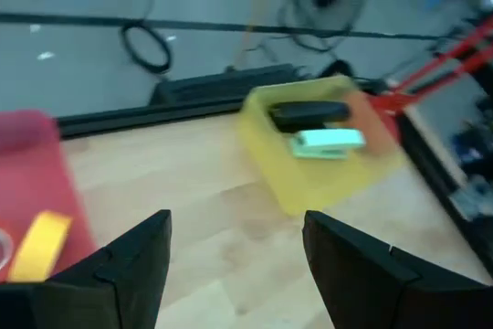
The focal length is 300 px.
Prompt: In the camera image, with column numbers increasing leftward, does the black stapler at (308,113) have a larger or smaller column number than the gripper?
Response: smaller

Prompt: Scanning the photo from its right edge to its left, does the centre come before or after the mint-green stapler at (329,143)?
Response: after

